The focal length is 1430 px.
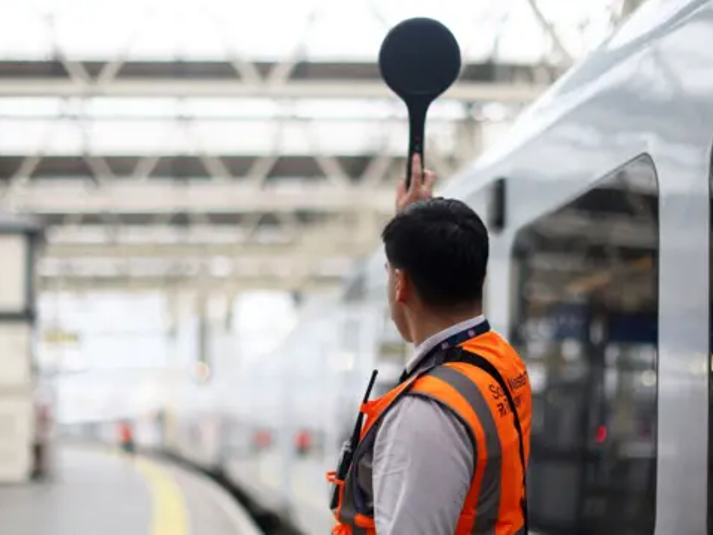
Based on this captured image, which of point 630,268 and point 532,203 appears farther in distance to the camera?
point 532,203

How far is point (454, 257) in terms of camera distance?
228cm

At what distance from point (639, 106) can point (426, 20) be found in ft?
2.37

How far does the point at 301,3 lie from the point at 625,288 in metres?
12.0

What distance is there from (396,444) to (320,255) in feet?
92.5

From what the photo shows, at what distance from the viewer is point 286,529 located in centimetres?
1427

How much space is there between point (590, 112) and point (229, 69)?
13015 mm

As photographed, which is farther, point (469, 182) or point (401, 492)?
point (469, 182)

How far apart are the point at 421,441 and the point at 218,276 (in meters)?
40.6

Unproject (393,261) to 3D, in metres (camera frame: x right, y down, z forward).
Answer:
(0.06, -0.01, 2.34)

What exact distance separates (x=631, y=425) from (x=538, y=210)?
49.5 inches

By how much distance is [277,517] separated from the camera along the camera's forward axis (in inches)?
608

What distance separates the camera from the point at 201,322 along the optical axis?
42.7m

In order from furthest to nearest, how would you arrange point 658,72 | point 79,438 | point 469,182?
1. point 79,438
2. point 469,182
3. point 658,72

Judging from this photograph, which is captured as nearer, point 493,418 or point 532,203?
point 493,418

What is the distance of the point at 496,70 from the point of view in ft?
57.9

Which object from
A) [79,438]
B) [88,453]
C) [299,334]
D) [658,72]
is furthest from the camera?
[79,438]

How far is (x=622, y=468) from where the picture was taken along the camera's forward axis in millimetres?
3573

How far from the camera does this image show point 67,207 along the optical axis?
72.7ft

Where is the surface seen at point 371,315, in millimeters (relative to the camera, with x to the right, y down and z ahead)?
(92, 296, 8909)

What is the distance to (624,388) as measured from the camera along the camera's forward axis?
11.9 ft

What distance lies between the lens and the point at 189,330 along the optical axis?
44.5 m

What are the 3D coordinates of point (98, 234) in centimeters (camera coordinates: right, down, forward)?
(-614, -78, 3407)
